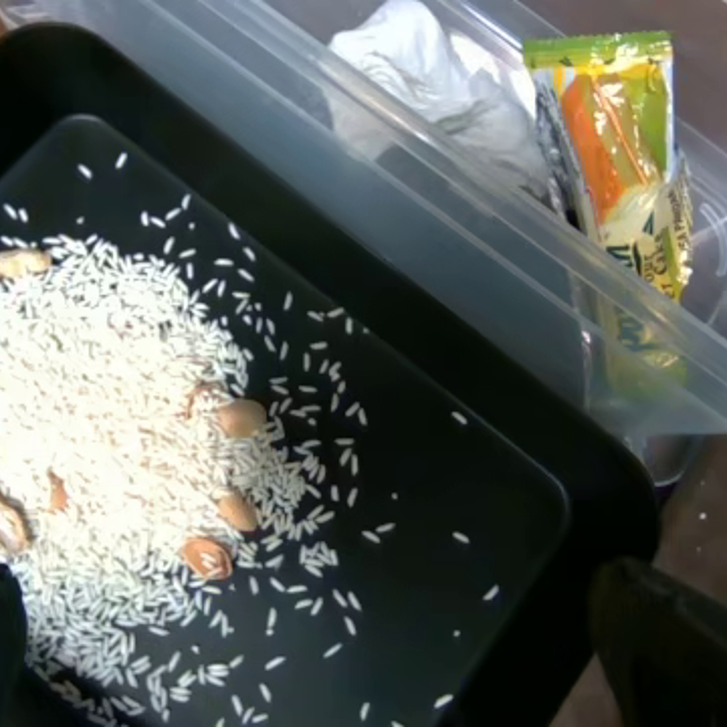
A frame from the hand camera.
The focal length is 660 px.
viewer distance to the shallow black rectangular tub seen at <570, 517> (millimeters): 243
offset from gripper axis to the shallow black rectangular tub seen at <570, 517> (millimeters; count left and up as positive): -100, -86
